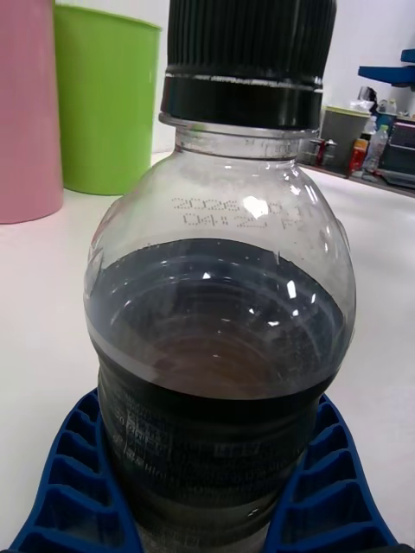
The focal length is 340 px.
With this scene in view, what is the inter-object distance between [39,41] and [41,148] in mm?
101

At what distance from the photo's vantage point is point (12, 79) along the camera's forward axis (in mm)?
322

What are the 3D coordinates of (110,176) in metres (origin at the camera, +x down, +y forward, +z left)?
(-0.147, 0.489, 0.139)

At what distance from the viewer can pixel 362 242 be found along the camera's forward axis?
0.49 m

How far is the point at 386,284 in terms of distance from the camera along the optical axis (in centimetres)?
38.7

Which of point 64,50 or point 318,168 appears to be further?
point 318,168

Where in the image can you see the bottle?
(217, 302)

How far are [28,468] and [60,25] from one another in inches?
17.89

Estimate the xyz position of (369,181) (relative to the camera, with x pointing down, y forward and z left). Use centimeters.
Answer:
(-40.1, 140.3, -67.9)

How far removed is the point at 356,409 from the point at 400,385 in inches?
2.04

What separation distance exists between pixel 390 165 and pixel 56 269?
1.64m

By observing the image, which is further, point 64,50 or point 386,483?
point 64,50

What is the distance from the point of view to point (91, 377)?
21.5cm

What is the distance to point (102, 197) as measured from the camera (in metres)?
0.49

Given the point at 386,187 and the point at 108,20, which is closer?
the point at 108,20

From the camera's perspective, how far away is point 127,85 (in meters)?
0.44

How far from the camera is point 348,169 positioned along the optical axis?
1.51 metres

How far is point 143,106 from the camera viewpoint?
1.552ft
